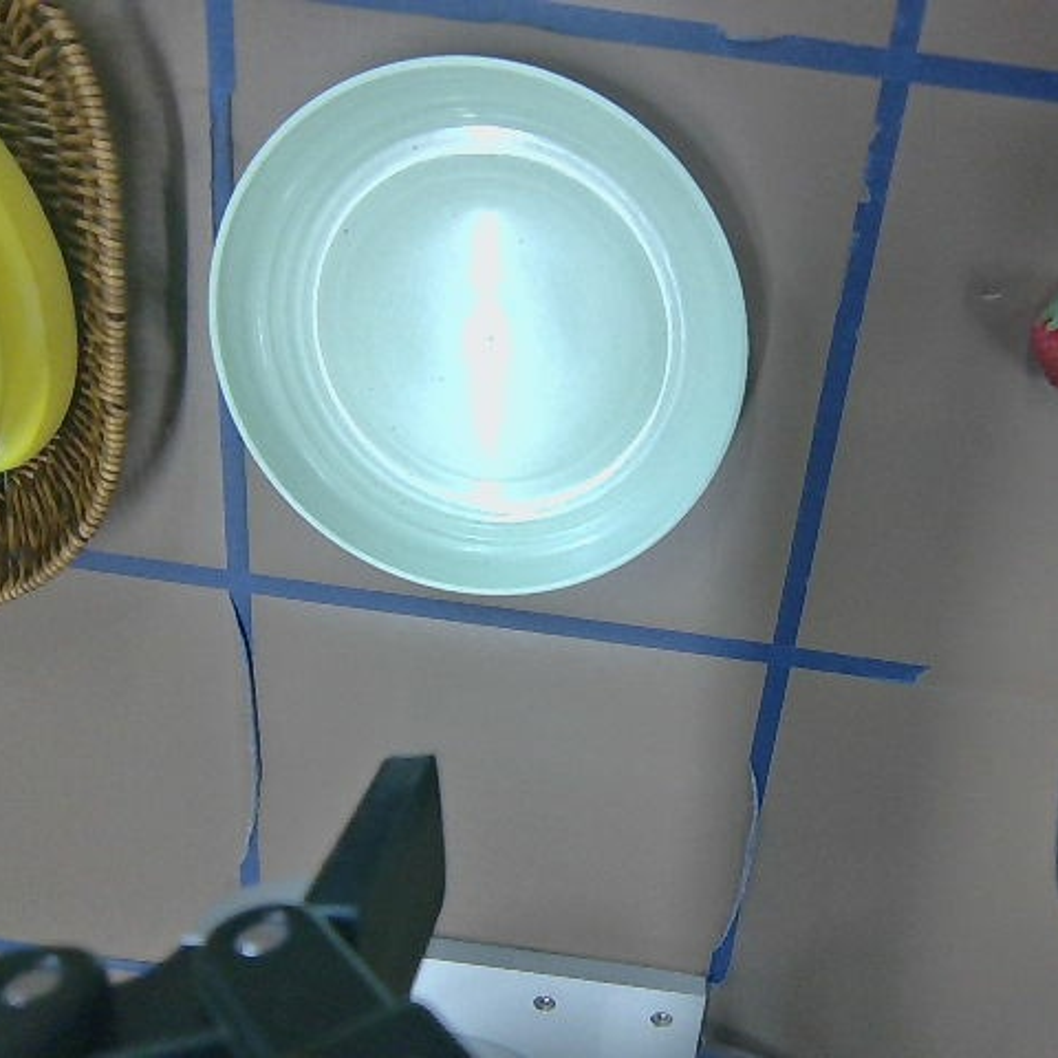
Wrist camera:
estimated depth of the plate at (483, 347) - 39 centimetres
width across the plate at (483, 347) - 19 centimetres
